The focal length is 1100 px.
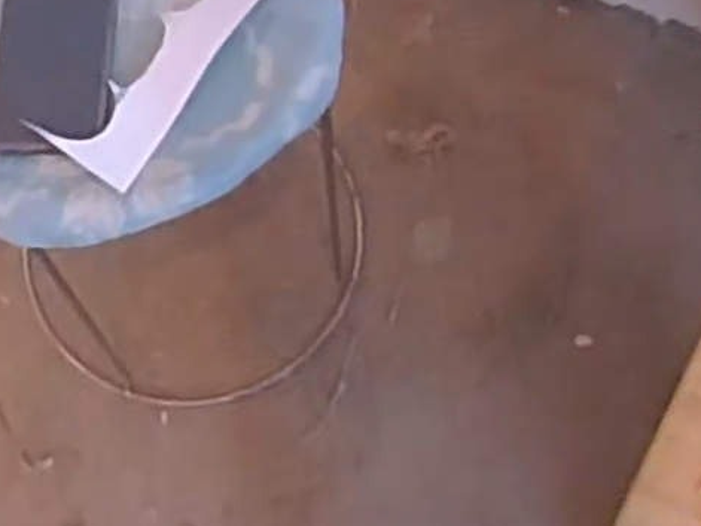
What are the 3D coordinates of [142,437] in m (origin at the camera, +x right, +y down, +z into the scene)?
(-0.203, 0.167, 1.044)

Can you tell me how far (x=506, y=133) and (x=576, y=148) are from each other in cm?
7.4

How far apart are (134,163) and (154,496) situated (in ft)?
1.513

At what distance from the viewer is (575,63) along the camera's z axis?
1180 mm

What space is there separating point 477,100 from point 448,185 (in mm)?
105

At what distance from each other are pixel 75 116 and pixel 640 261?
0.660 m

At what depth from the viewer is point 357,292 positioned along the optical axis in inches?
43.19

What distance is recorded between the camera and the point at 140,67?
677mm

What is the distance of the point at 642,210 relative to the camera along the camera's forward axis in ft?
3.779

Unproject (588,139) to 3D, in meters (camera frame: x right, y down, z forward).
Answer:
(0.244, -0.130, 1.174)

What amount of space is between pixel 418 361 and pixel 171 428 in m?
0.249

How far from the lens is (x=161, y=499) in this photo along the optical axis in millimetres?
1024

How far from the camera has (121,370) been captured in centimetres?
105.2

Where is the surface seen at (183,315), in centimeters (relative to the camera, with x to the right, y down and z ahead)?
(-17.3, 5.3, 111.3)

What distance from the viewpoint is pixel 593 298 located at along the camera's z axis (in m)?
1.114

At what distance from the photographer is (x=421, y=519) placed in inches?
40.07

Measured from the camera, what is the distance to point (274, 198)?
109.3 cm

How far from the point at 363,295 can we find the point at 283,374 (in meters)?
0.112
